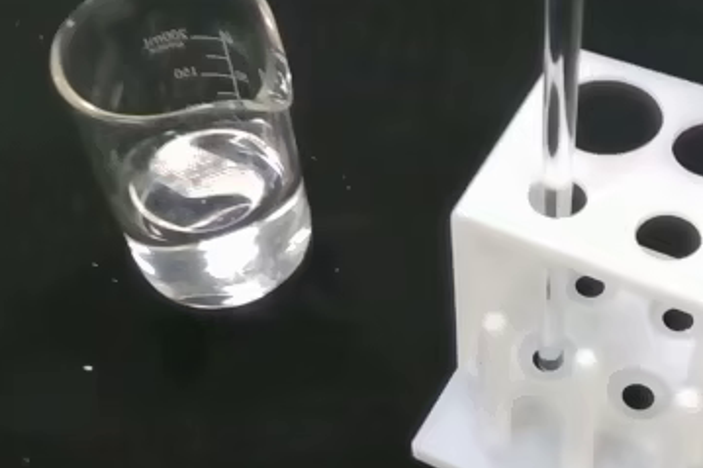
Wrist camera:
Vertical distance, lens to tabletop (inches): 13.3
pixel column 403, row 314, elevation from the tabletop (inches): 0.0
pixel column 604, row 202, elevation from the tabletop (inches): 3.4
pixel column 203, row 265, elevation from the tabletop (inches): 0.9
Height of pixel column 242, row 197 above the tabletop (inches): 1.8
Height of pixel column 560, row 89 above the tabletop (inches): 5.2
